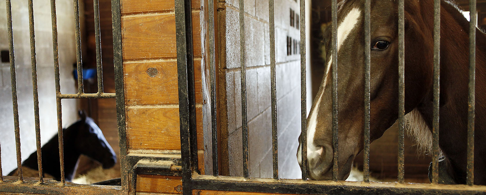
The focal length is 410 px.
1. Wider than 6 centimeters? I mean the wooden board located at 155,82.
yes
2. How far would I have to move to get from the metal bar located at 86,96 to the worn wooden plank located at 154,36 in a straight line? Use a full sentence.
A straight line from the metal bar located at 86,96 to the worn wooden plank located at 154,36 would be 25.7 centimeters long.
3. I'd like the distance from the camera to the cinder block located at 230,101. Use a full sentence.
The scene depth at the cinder block located at 230,101 is 136.5 centimeters.
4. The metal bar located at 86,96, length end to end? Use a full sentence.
In the real world, the longest dimension of the metal bar located at 86,96 is about 16.3 centimeters.
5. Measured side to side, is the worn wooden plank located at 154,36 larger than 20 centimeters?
no
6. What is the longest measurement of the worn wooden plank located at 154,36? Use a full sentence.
The true length of the worn wooden plank located at 154,36, not its pixel size, is 21.6 centimeters.
